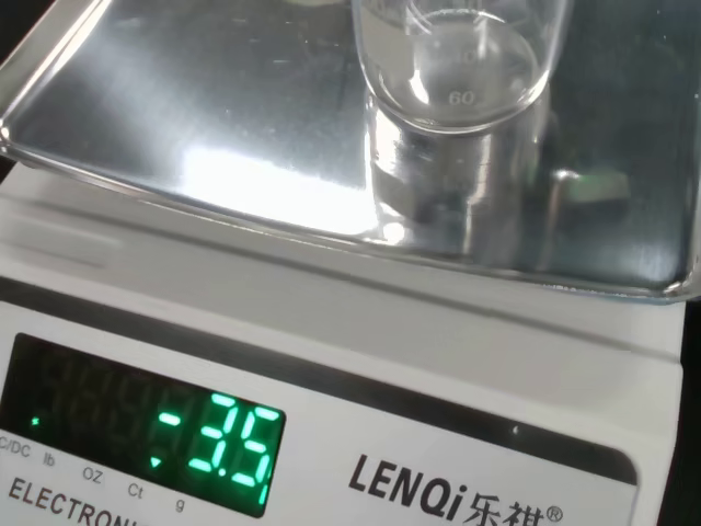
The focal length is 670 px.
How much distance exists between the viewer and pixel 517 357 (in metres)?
0.152

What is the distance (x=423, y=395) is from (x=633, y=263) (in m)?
0.054

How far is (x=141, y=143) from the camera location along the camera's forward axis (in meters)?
0.174

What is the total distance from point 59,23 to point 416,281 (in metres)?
0.126

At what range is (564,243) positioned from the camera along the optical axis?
14.9 centimetres

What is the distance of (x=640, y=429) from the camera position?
0.142 m

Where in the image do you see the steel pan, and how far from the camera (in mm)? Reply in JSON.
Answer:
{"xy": [197, 143], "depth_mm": 174}

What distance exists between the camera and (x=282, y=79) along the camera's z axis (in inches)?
7.29

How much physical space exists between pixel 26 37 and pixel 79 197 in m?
0.046

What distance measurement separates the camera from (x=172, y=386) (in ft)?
0.545

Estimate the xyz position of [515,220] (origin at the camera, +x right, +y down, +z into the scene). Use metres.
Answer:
(0.037, -0.010, 0.154)

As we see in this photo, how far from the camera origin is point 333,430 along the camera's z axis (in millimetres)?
155

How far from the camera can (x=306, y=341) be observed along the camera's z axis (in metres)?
0.160

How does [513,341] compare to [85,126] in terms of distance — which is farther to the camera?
[85,126]

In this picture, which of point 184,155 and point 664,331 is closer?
point 664,331

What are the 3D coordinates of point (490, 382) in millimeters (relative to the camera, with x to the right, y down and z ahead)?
(31, 27, 150)

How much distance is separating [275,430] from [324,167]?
0.065 m
